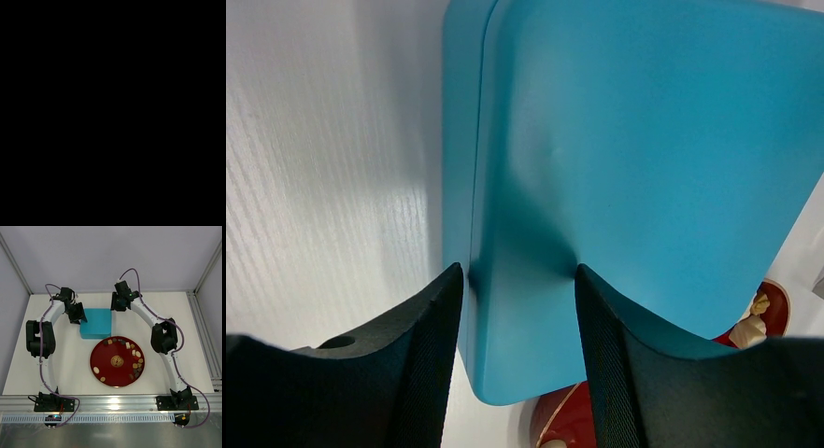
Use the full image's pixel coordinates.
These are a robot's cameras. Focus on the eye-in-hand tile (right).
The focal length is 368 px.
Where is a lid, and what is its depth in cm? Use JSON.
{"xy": [647, 168], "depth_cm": 13.3}
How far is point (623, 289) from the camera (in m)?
0.165
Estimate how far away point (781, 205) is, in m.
0.184
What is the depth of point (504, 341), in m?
0.148
